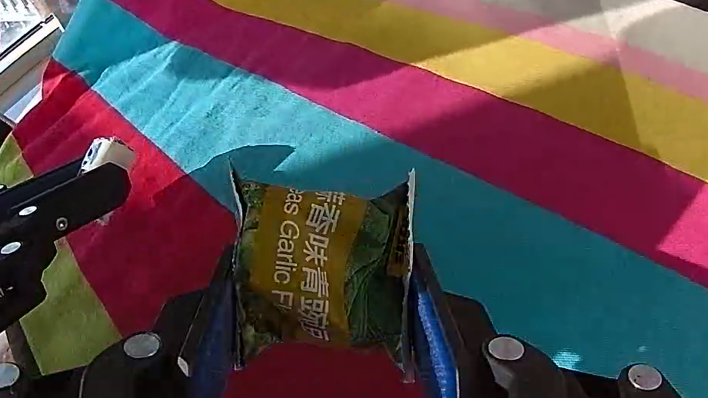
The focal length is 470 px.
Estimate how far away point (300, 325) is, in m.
0.101
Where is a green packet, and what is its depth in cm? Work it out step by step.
Pixel: (322, 262)
Opposite edges: (233, 266), (410, 269)
Apparent size = sqrt((410 - 233)^2 + (269 - 266)^2) = 177 px
Actual size ≈ 4.1 cm
Depth = focal length * actual size / apparent size = 470 * 4.1 / 177 = 10.9 cm
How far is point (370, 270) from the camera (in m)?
0.104
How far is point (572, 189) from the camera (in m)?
0.153
